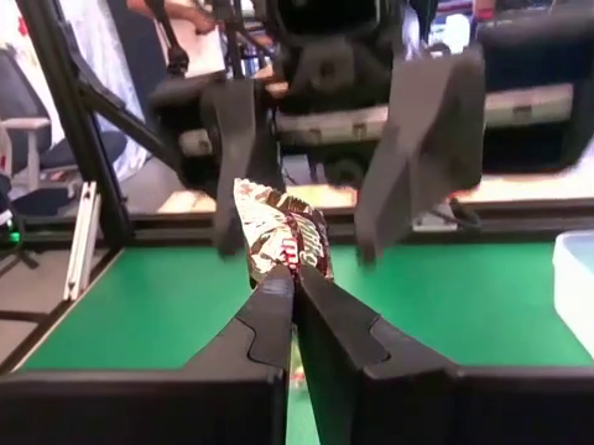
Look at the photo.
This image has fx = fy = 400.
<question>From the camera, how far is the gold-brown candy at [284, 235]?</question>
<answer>11.8 centimetres</answer>
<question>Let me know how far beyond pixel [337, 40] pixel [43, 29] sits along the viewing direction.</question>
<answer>24.7 centimetres</answer>
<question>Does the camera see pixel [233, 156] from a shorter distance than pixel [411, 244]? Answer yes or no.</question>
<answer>Yes</answer>
